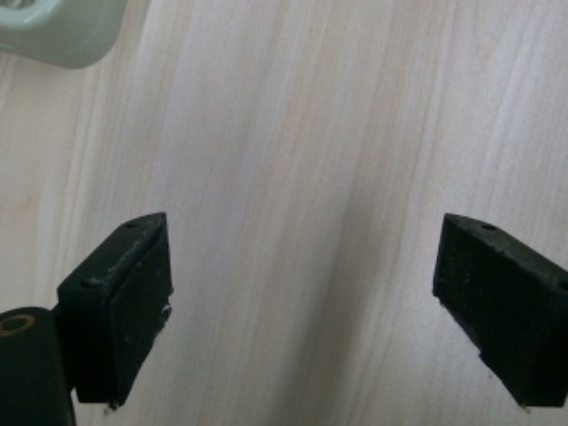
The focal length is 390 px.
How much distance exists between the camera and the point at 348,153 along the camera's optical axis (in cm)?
15.1

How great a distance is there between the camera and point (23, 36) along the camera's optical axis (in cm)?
13.8

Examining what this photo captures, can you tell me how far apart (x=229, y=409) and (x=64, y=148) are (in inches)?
5.12

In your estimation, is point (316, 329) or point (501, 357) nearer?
point (501, 357)

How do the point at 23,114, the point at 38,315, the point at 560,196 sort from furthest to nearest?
the point at 23,114 > the point at 560,196 > the point at 38,315

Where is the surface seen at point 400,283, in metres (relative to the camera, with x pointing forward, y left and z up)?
(0.148, -0.044, -0.027)

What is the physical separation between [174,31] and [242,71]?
0.035 meters

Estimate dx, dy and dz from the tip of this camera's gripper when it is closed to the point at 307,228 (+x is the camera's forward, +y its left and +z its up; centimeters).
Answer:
(3.8, -0.4, 0.2)

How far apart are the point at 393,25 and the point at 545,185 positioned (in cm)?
8.3

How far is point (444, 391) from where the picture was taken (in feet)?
0.481

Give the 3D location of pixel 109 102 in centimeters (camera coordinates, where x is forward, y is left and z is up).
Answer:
(16.1, 7.5, 4.7)

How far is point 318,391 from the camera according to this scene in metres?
0.151

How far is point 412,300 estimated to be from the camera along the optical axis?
0.148 m

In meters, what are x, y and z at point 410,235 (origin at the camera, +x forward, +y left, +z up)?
(0.148, -0.048, -0.008)

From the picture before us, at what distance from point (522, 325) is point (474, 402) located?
0.305ft

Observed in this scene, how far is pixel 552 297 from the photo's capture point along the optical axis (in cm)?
6.6

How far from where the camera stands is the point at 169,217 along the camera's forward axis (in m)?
0.157

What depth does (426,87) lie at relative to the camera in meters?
0.149

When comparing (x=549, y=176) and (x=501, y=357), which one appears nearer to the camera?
(x=501, y=357)

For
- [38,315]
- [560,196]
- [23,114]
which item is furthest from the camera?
[23,114]

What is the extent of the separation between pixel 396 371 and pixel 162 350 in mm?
94

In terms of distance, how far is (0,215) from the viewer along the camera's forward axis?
16.5 centimetres

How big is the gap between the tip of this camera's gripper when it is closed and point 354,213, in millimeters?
43

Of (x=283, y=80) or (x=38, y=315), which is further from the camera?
(x=283, y=80)

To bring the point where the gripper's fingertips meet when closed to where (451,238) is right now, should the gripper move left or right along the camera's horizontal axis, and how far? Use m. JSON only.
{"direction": "right", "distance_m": 0.034}

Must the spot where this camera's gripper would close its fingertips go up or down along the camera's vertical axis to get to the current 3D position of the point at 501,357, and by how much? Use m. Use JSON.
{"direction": "down", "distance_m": 0.021}

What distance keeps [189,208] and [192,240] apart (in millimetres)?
13
